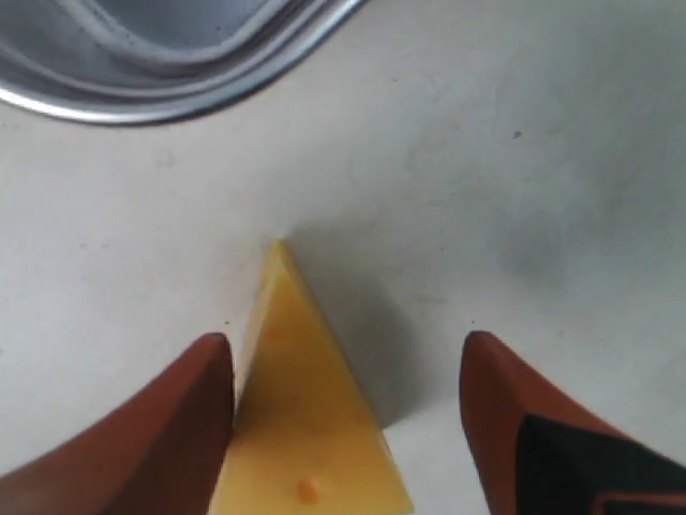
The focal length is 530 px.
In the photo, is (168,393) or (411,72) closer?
(168,393)

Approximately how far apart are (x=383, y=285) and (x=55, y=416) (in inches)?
3.83

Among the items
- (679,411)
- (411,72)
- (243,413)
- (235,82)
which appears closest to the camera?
(235,82)

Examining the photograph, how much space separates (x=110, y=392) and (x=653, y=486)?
0.132 metres

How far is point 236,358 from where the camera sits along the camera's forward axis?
15.1 centimetres

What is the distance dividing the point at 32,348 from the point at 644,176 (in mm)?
179

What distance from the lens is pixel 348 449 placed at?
118 millimetres

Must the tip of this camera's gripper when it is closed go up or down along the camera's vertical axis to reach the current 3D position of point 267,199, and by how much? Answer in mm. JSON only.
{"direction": "up", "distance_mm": 41}

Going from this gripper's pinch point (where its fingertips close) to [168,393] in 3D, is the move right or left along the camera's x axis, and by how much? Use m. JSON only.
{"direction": "left", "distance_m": 0.031}

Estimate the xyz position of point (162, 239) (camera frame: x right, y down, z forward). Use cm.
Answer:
(-4.8, 0.2, 14.1)

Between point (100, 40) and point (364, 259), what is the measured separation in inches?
3.43

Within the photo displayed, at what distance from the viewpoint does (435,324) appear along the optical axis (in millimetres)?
158

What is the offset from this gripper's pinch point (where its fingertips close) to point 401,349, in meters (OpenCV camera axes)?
(0.016, 0.003, 0.038)

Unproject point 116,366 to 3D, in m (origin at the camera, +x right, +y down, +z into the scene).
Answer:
(-0.062, 0.037, 0.146)

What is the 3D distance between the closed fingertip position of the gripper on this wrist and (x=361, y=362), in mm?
38

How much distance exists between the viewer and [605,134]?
0.153 m

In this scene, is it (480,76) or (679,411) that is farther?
(679,411)

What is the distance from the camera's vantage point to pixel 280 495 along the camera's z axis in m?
0.115

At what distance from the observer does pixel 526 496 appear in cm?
8.4

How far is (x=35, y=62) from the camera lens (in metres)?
0.125

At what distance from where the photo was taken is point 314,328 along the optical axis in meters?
0.118

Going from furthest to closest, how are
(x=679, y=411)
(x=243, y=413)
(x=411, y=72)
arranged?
(x=679, y=411), (x=411, y=72), (x=243, y=413)

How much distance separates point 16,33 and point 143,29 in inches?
1.10

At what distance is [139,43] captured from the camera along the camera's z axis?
0.131 m

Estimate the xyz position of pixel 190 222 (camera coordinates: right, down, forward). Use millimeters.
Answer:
(-40, -3, 142)

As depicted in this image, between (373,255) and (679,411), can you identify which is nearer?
(373,255)

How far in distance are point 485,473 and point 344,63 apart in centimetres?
10.2
